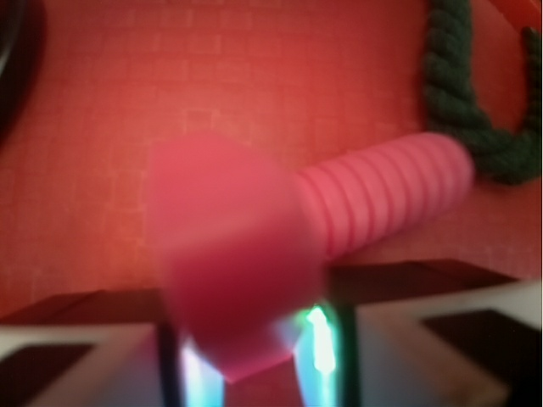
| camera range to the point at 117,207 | 61 mm. |
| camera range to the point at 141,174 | 62 mm. |
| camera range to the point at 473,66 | 75 mm. |
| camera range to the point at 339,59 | 71 mm. |
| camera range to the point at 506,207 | 71 mm. |
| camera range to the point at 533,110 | 65 mm. |
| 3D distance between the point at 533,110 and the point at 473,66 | 21 mm. |
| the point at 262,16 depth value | 71 mm. |
